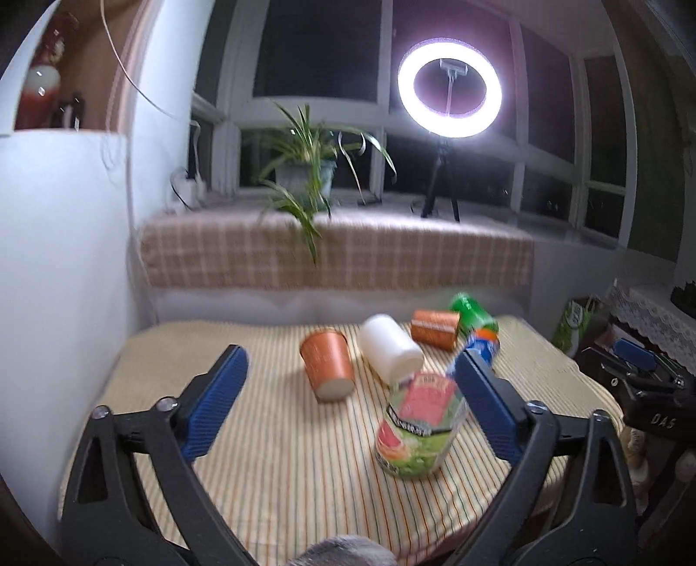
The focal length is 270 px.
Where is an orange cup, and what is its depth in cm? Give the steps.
Location: (325, 352)
Endpoints: (306, 373), (350, 358)
Size in the image = sqrt((350 - 306)**2 + (373 - 358)**2) = 46 px
Physical size ~ 6.1 cm
Distance from the camera = focal length * physical size / size in the image = 270 * 6.1 / 46 = 35.8 cm
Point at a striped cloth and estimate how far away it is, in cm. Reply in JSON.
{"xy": [291, 472], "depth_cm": 22.5}
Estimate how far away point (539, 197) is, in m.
1.372
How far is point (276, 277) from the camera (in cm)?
50.9
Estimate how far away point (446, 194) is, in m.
1.313
